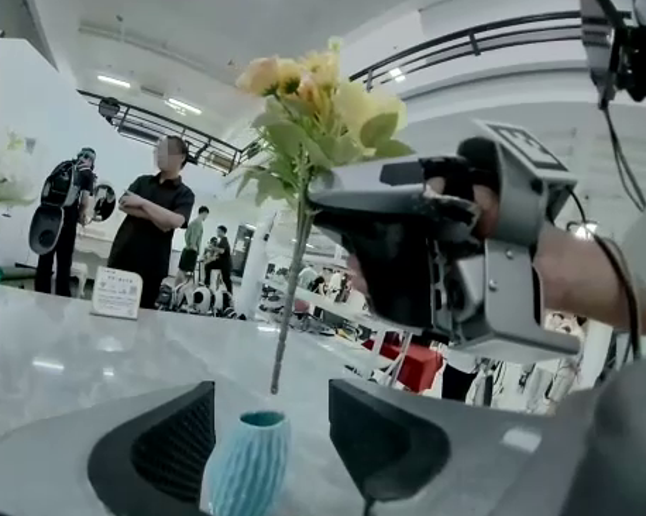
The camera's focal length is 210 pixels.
Seen from the camera, the spot at pixel (186,381) lies at a depth of 26.3 centimetres.
Along the camera's viewing axis, the blue vase @ (247,474) is 8.9 centimetres out.
The distance separating the spot at pixel (186,381) and the blue vase @ (247,474) is roughly 25.4 centimetres.
